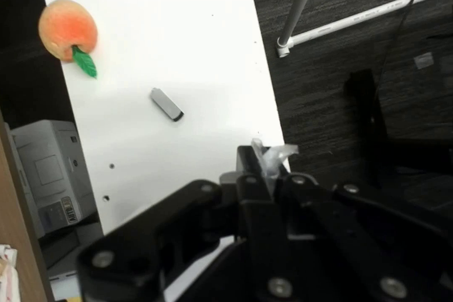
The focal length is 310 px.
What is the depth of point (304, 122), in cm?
121.8
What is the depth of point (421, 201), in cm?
117.7
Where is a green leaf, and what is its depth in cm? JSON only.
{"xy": [82, 59], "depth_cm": 42.9}
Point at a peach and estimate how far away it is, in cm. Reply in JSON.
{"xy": [68, 28], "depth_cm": 39.3}
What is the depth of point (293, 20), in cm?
95.4
